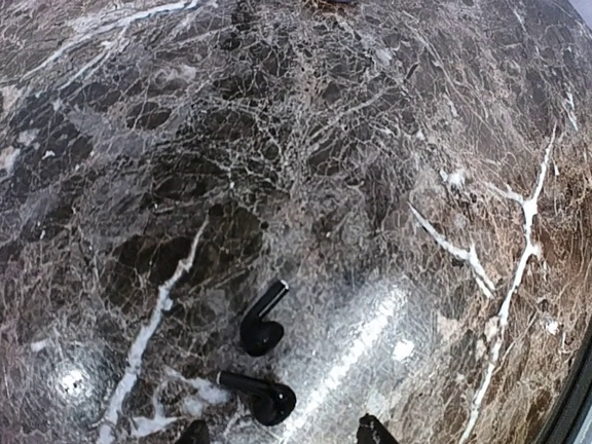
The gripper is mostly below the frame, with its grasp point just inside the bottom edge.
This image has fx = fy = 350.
displacement to the small dark earbud at (259, 336), fingertip origin, gripper axes
(Unit: metres) -> 0.009 to the left, 0.006 up, 0.039 forward
